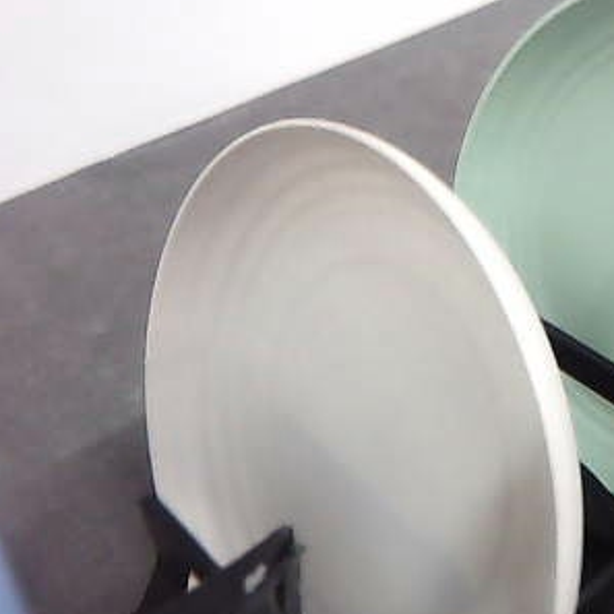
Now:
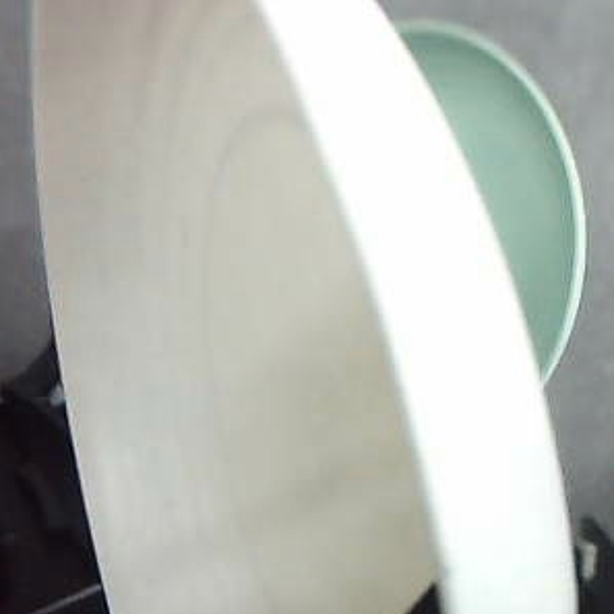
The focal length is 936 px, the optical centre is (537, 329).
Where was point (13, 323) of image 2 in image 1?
hidden
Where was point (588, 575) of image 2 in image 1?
on the gripper
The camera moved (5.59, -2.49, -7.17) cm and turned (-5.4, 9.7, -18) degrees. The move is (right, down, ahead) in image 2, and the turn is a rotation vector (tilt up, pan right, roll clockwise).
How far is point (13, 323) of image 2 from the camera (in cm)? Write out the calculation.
Match in image 1: hidden, so can't triangulate
Depth ≈ 46.2 cm
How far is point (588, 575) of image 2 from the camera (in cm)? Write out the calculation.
Match in image 1: it moves with the camera, so can't triangulate
Depth ≈ 10.9 cm
